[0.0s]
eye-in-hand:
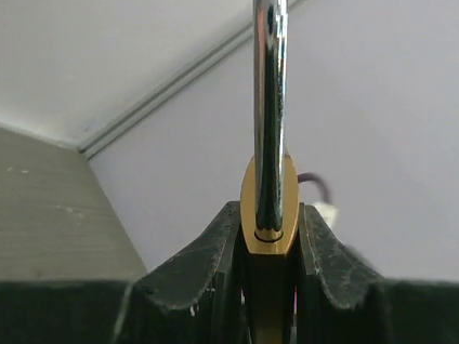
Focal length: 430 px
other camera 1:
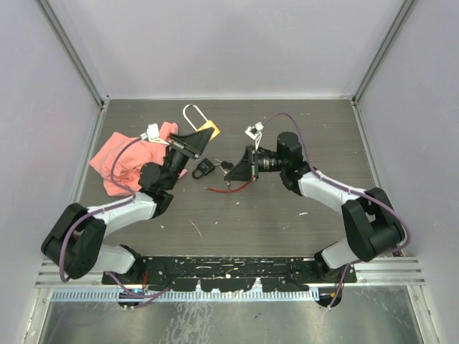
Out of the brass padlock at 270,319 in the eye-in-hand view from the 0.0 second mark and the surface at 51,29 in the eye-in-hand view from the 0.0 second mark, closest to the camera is the brass padlock at 270,319 in the eye-in-hand view from the 0.0 second mark.
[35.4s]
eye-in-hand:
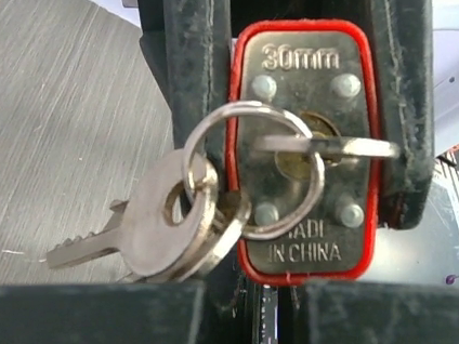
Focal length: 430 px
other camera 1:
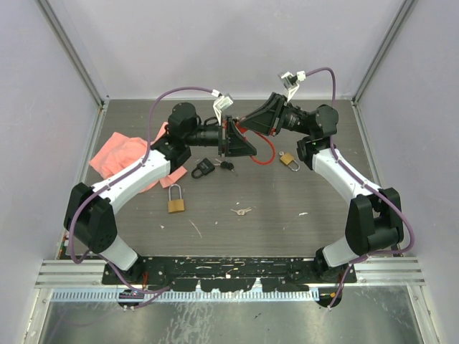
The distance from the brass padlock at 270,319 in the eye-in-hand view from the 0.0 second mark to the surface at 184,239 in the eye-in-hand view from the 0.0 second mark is 73.5 centimetres.
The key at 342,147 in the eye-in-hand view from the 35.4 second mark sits 4.9 centimetres from the camera.
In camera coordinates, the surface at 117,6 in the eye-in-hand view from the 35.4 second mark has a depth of 63.3 centimetres.
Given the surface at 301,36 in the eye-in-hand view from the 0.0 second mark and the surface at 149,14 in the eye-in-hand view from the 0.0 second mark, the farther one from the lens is the surface at 301,36 in the eye-in-hand view from the 0.0 second mark.
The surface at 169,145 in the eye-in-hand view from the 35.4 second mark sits 55.9 centimetres from the camera.
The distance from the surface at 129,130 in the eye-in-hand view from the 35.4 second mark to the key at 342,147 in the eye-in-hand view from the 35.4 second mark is 50.9 centimetres.
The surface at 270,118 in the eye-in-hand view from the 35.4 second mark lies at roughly 5.1 centimetres from the camera.
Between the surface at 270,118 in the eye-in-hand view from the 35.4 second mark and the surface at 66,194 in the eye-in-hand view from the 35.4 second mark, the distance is 43.8 centimetres.
